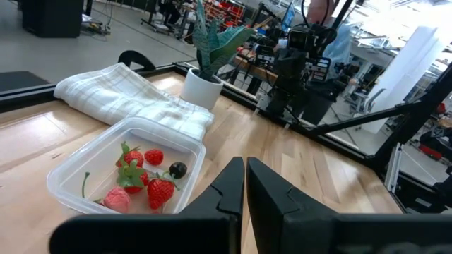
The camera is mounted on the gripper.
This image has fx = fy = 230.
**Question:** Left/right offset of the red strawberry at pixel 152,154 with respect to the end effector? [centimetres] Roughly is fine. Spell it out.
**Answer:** Left: twelve centimetres.

